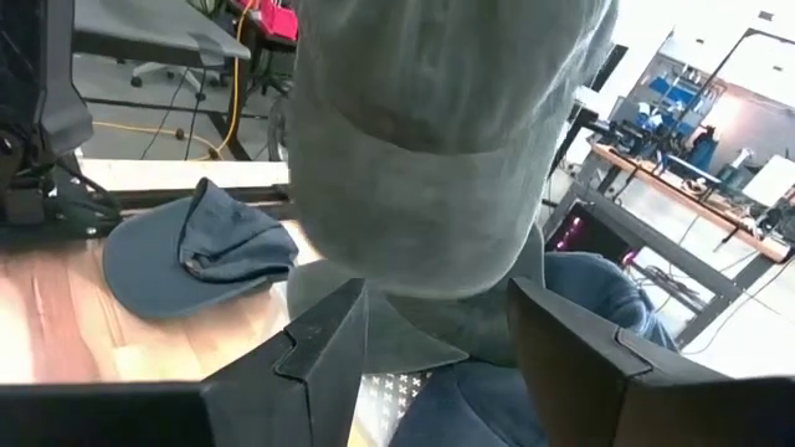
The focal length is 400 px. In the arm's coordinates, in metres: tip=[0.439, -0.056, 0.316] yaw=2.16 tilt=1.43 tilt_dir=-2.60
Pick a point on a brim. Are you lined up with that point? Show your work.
Brim: pixel (155, 289)
Where the gripper would land if it went straight down: below the image
Gap right in the image ≈ -0.208 m
Gap up in the image ≈ 0.268 m
Image right, in the arm's axes = (cos(yaw), sin(yaw)) = (cos(2.16), sin(2.16)) = (-0.556, 0.831)
Image up, in the arm's axes = (-sin(yaw), cos(yaw)) = (-0.831, -0.556)
Move = gap right · image right + gap up · image up = -0.208 · (-0.556, 0.831) + 0.268 · (-0.831, -0.556) = (-0.107, -0.322) m
Target = tip + move = (0.439, -0.056) + (-0.107, -0.322) = (0.332, -0.378) m
Length of the move = √((-0.107)² + (-0.322)²) = 0.339 m
Lined up (within 0.02 m)? 0.339 ≥ 0.02, so no
